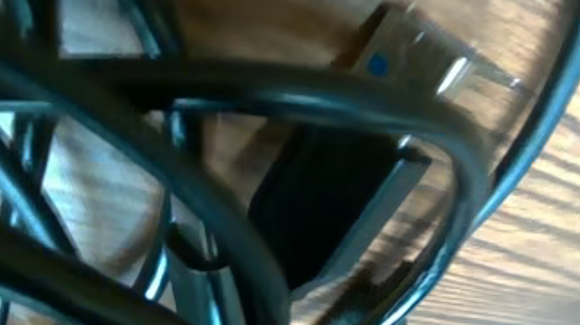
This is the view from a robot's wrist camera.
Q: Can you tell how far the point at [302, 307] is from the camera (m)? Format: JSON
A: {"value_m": 0.123}
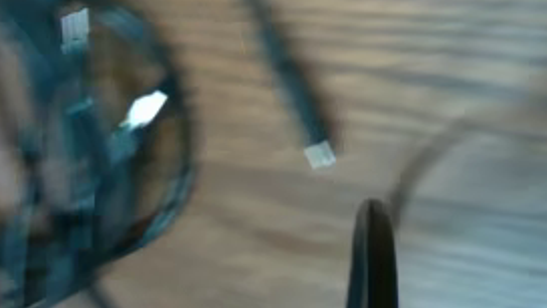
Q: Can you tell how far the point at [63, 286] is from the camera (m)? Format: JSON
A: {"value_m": 0.257}
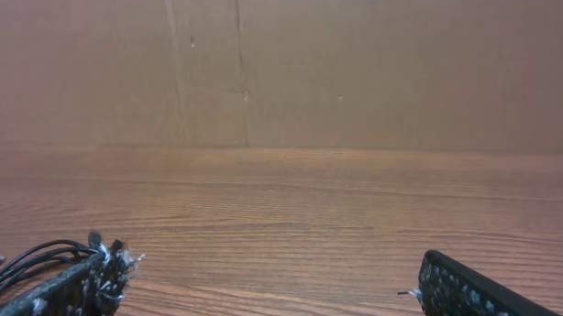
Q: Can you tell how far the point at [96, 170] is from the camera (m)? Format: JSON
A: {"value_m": 0.589}
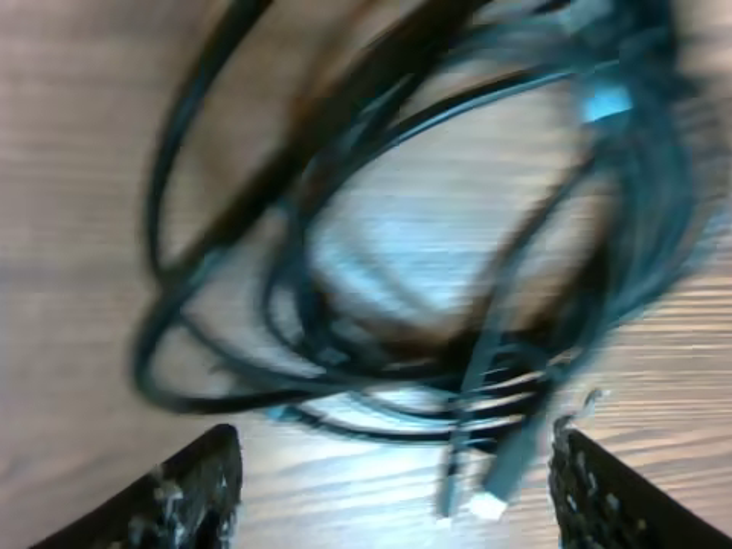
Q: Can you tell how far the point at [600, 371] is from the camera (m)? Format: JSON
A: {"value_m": 0.187}
